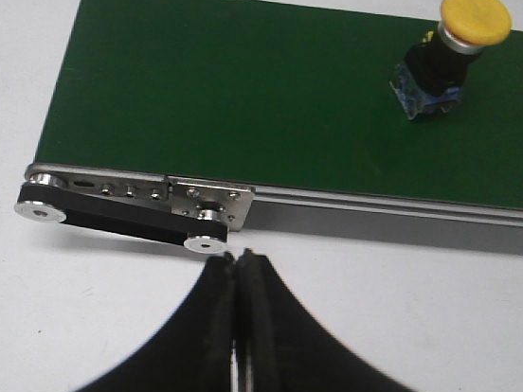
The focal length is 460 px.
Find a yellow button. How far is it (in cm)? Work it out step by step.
Pixel: (475, 15)
Endpoints: (442, 3), (509, 31)
Size in pixels = sqrt((509 - 442)^2 + (31 - 3)^2) = 73 px
Actual size: about 3.8 cm
Depth = focal length * actual size / size in pixels = 460 * 3.8 / 73 = 23.9 cm
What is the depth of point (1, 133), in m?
0.348
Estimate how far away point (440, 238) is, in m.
0.349
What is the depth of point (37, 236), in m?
0.316
